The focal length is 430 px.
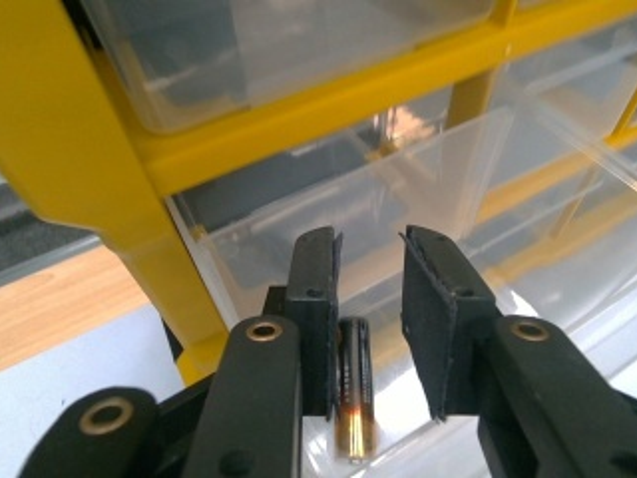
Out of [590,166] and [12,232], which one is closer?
[590,166]

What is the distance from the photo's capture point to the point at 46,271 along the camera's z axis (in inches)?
14.93

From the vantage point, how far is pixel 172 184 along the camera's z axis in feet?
0.37

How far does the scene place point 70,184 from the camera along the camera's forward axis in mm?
92

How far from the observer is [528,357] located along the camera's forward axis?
0.210ft

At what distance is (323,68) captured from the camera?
12.1 centimetres

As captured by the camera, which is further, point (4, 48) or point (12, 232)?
point (12, 232)

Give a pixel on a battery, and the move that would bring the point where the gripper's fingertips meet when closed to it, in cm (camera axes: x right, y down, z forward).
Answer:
(355, 389), offset (0.1, 4.3, 3.1)

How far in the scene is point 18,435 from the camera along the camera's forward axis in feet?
0.91

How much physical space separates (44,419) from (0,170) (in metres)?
0.27

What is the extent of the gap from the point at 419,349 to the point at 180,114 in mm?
80

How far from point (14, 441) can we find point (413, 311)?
30.3cm

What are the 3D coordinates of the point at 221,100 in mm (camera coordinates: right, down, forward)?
(-25, -36, 112)

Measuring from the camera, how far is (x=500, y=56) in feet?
0.47

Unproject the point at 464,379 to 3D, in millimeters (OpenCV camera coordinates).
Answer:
(26, 25, 76)

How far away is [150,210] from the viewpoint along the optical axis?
0.11 metres

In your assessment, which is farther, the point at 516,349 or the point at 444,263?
the point at 444,263
